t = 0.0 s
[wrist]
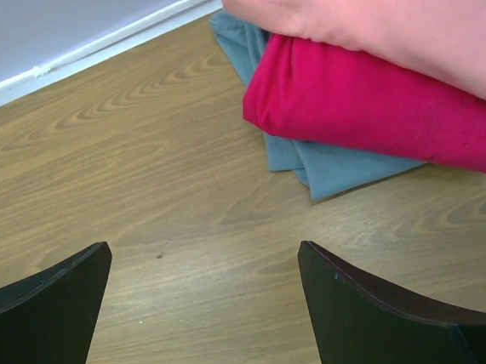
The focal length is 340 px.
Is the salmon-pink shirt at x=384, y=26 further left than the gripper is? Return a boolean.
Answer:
false
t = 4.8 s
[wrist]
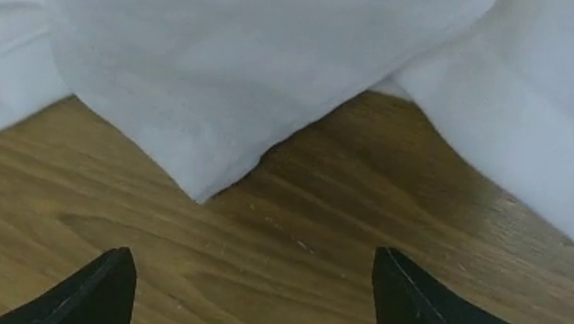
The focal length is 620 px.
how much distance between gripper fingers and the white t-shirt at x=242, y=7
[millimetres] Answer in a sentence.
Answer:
The straight-line distance between the gripper tips and the white t-shirt at x=242, y=7 is 62 millimeters.
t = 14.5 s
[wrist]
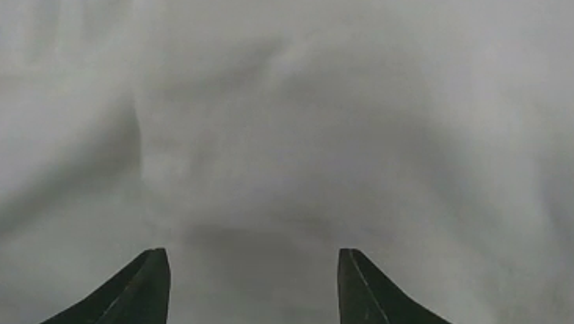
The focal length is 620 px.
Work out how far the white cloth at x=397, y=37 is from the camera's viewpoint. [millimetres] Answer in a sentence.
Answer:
The distance between the lens and the white cloth at x=397, y=37 is 143 millimeters.
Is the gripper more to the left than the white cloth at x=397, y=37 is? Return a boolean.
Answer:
true
